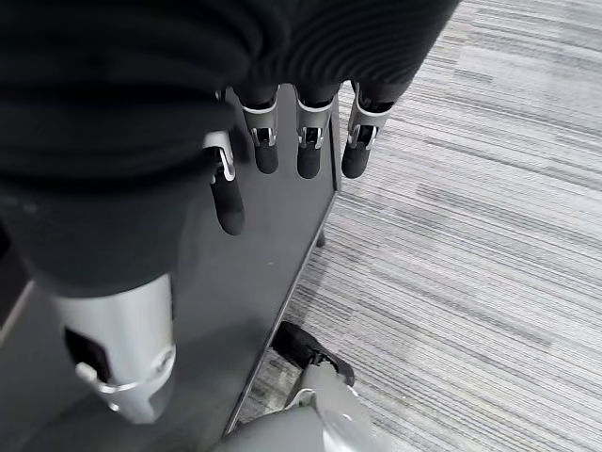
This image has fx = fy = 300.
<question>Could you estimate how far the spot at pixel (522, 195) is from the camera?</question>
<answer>61.5 centimetres</answer>
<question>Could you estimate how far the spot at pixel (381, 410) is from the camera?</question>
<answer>55.4 centimetres</answer>
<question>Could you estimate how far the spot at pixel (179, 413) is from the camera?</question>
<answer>23.7 centimetres</answer>
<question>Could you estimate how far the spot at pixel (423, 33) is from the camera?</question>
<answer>7.3 centimetres</answer>
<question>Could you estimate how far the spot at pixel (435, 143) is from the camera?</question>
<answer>68.2 centimetres</answer>
